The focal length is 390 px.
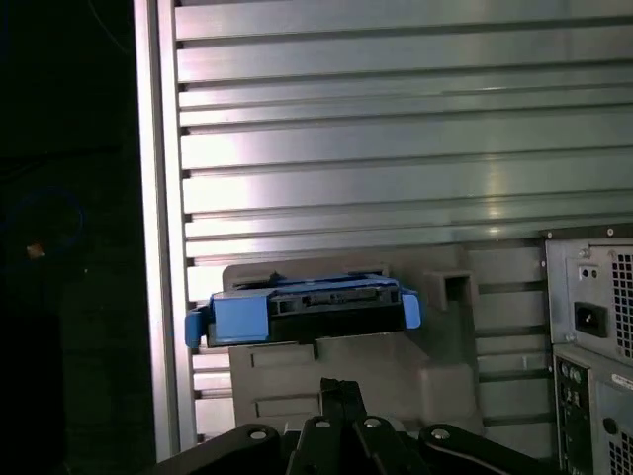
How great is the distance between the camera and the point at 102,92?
1177 millimetres

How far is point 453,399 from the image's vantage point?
20.5cm

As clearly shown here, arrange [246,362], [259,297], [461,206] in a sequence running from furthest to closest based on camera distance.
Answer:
[461,206], [246,362], [259,297]

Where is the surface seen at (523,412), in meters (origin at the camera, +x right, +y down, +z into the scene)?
(0.186, 0.153, 0.349)

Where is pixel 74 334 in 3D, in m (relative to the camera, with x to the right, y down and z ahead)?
(-0.723, 0.277, 1.156)

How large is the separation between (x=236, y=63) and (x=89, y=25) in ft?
3.780

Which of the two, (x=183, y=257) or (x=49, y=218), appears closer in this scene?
(x=183, y=257)

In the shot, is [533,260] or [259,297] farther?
[533,260]

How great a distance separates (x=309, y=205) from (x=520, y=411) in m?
0.266

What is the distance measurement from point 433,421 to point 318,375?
0.151m

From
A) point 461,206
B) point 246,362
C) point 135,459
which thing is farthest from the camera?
point 135,459

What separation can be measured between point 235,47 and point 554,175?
31.3cm

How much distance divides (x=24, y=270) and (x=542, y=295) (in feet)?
4.427

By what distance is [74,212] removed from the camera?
116.5cm

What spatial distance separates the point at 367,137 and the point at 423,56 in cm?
9.0

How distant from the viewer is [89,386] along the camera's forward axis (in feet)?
3.783

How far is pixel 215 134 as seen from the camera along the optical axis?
35.4 cm

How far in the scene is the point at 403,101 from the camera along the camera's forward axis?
355 millimetres

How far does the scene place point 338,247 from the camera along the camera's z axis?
1.156ft

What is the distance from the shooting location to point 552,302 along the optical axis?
0.343 meters

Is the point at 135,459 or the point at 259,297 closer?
the point at 259,297

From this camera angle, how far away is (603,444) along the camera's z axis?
0.932 feet

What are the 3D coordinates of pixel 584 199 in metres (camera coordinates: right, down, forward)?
(0.244, -0.039, 0.353)
